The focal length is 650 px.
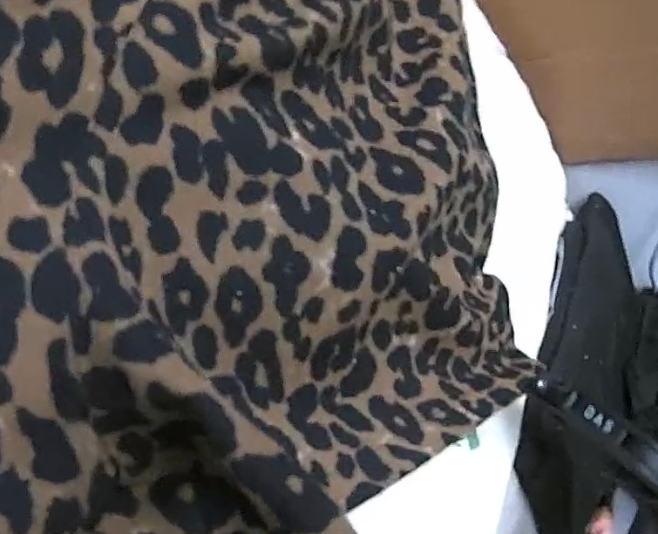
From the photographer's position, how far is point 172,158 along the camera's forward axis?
0.674 ft

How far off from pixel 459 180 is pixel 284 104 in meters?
0.106

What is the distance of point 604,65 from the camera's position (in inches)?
19.25

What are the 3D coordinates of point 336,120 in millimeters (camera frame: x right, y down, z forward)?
(5, -64, 279)

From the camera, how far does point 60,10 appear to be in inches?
6.84

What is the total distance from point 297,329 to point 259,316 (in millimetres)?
21

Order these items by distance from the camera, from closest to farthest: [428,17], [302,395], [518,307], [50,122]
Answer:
1. [50,122]
2. [302,395]
3. [428,17]
4. [518,307]

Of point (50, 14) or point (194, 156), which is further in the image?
point (194, 156)

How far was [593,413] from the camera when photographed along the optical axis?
37.1cm

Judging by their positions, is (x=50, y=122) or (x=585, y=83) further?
(x=585, y=83)

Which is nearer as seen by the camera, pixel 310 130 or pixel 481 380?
pixel 310 130

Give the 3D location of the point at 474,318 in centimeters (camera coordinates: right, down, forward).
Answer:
(8.0, 2.6, 34.9)

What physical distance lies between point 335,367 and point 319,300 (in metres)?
0.039

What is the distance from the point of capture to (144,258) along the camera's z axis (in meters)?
0.198

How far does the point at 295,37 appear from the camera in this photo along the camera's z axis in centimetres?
23.8

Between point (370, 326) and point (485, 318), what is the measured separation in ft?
0.338

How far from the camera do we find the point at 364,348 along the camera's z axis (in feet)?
0.952

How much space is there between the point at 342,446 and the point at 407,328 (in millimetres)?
73

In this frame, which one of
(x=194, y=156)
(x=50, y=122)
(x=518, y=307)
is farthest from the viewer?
(x=518, y=307)

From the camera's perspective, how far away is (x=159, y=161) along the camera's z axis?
0.202 metres

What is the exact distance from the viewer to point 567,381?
48.0 centimetres

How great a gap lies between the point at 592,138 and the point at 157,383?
49.7 centimetres

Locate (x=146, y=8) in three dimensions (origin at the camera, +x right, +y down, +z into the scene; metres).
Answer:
(-0.056, -0.089, 0.199)
